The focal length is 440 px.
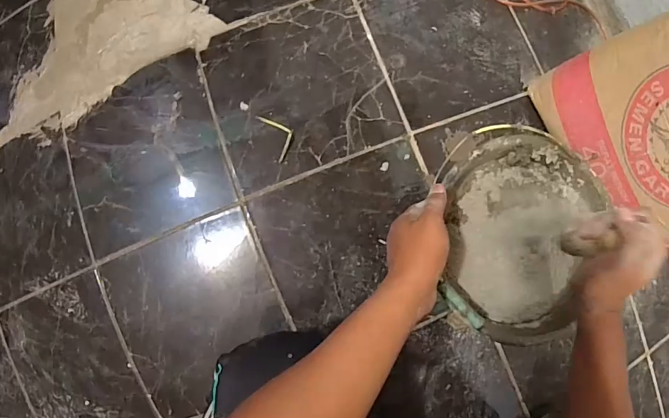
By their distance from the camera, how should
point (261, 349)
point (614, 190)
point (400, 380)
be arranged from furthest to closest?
point (400, 380), point (614, 190), point (261, 349)

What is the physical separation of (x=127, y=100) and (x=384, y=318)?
2.058ft

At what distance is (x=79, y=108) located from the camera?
71.4 centimetres

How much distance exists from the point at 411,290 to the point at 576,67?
1.639ft

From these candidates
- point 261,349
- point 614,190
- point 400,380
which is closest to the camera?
point 261,349

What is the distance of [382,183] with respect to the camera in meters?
0.732

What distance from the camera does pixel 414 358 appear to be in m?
0.708

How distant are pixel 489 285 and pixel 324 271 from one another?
0.271 meters

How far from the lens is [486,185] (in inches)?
22.48

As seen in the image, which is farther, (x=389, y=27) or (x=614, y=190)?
(x=389, y=27)

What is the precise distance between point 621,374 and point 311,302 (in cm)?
48.3

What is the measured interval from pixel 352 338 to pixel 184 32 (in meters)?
0.644

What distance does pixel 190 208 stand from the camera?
2.361 ft

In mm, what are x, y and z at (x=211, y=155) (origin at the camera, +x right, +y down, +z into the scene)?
(-214, -88, 729)

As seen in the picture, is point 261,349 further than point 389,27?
No

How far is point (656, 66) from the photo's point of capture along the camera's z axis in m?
0.468

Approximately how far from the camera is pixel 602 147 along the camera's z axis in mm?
586

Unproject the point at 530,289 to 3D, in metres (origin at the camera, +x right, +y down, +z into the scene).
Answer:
(0.274, 0.119, 0.571)

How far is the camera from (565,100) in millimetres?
640

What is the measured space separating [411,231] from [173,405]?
0.549 metres

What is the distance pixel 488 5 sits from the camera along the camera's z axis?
30.26 inches

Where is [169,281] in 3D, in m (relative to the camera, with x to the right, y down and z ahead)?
(-0.288, 0.123, 0.709)
